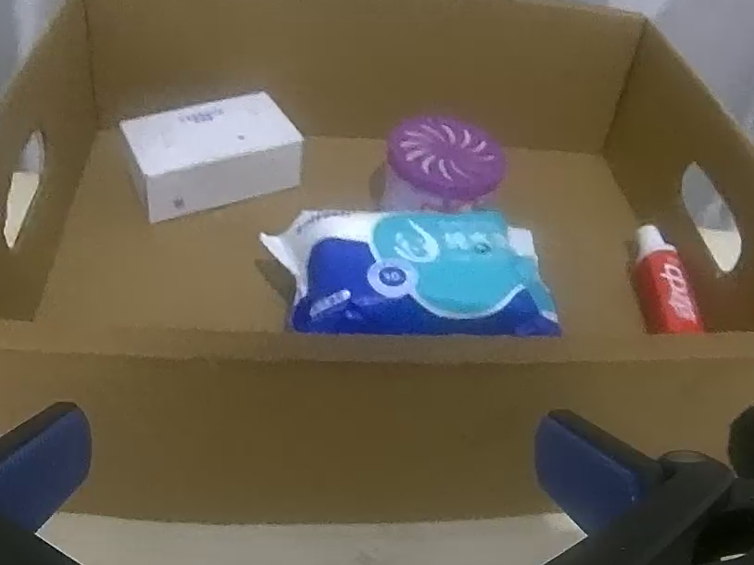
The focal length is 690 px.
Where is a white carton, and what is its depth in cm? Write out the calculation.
Pixel: (212, 153)
Endpoints: (135, 173), (300, 133)
Apparent size = sqrt((300 - 135)^2 + (173 - 133)^2) = 170 px
Physical size: about 9.5 cm
Depth = focal length * physical size / apparent size = 690 * 9.5 / 170 = 38.6 cm
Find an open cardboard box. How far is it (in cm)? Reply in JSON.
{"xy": [219, 392], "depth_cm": 19.5}
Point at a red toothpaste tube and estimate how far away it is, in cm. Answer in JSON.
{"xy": [666, 290], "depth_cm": 34.1}
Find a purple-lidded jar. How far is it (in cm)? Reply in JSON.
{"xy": [446, 160], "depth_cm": 35.4}
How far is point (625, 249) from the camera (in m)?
0.398
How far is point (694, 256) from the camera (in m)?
0.356
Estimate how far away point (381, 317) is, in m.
0.266
